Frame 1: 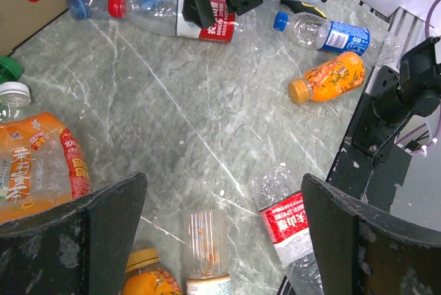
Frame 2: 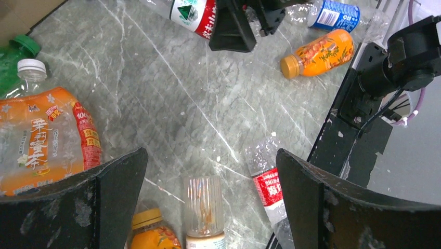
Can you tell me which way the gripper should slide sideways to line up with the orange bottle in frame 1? Right.
